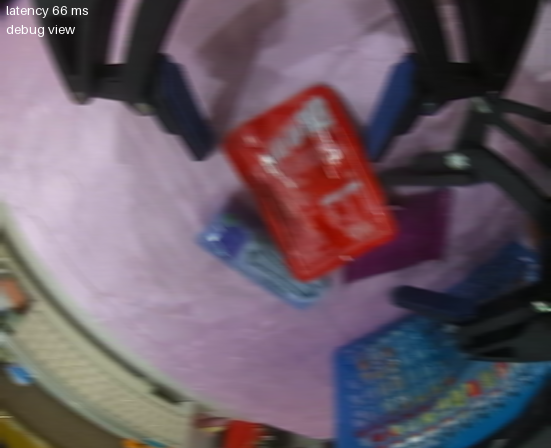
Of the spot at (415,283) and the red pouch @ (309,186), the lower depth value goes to the red pouch @ (309,186).
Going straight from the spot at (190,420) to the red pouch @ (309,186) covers 172.5 cm.
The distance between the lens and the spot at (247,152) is 12.0 cm.
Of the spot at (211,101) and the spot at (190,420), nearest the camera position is the spot at (211,101).
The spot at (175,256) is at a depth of 16.1 cm.
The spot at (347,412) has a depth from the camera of 13.1 cm.
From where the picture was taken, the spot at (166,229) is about 15.1 cm away.
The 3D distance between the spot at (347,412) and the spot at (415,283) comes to 11.6 cm.
